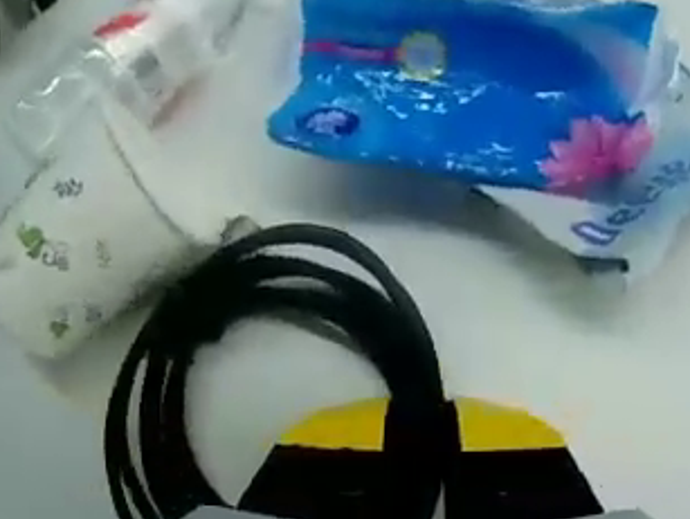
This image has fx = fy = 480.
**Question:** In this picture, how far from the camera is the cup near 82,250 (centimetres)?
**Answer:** 12.6 centimetres from the camera.

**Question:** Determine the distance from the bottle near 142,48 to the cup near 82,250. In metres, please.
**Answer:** approx 0.115 metres

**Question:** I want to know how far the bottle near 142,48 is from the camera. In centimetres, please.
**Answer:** I'd estimate 19.1 centimetres.

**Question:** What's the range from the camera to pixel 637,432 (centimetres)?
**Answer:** Somewhere near 10.6 centimetres.

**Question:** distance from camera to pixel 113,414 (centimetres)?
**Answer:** Roughly 13.9 centimetres.

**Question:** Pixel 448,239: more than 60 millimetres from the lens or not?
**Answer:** yes

